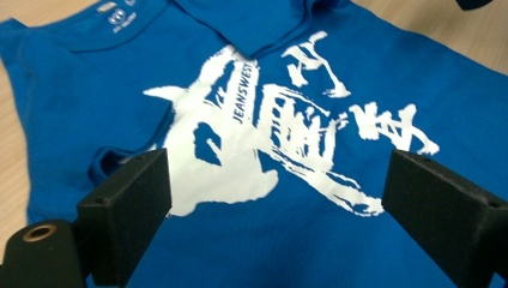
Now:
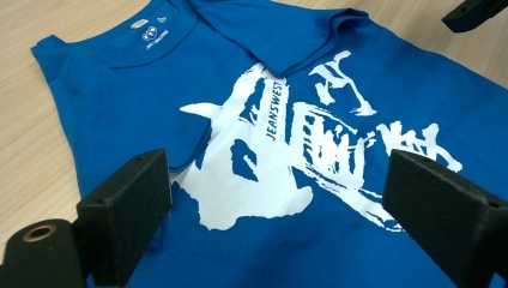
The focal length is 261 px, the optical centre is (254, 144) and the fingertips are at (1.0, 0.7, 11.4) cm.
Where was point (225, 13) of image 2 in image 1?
out of view
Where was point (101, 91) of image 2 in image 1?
[58, 75]
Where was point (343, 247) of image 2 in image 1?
[307, 233]
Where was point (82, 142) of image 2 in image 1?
[35, 126]
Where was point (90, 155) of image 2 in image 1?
[42, 140]
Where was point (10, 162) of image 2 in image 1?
out of view
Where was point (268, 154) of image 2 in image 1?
[234, 137]
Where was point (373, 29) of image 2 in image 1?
[351, 9]
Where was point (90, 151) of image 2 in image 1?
[43, 136]
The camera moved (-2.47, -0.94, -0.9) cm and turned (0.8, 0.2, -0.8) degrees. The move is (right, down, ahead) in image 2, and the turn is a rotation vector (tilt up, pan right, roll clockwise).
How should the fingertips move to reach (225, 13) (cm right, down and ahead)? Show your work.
Same point in image 1: out of view, so can't triangulate
Estimated depth ≈ 26.1 cm
Right of the camera = (x - centre x) * depth / focal length = (225 - 254) * 26.1 / 261 = -2.9 cm
Down from the camera = (y - centre y) * depth / focal length = (13 - 144) * 26.1 / 261 = -13.1 cm
From the fingertips = (right, down, depth) - fingertips = (-2.9, -13.1, 26.1) - (1.0, 0.7, 11.4) = (-3.9, -13.8, 14.7) cm
Between the fingers? no
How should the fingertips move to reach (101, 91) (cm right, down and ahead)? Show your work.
Same point in image 1: (58, 75)
Lens distortion: small
Corrected for the turn = (58, 75) rotated by (-0.8, -0.2, 0.8) degrees = (58, 76)
Disparity in x = 58 - 101 = -43 px
Pixels from centre = 58 - 254 = -196 px
Depth = (focal length * move right - pixels from centre * move ahead) / disparity = (261 * (-2.47) - (-196) * (-0.9)) / (-43) = (-644.67 - 176.4) / (-43) = -821.07 / (-43) = 19.1 cm
Right of the camera = (x - centre x) * depth / focal length = (101 - 254) * 19.1 / 261 = -11.2 cm
Down from the camera = (y - centre y) * depth / focal length = (91 - 144) * 19.1 / 261 = -3.9 cm
From the fingertips = (right, down, depth) - fingertips = (-11.2, -3.9, 19.1) - (1.0, 0.7, 11.4) = (-12.2, -4.6, 7.7) cm
Between the fingers? no
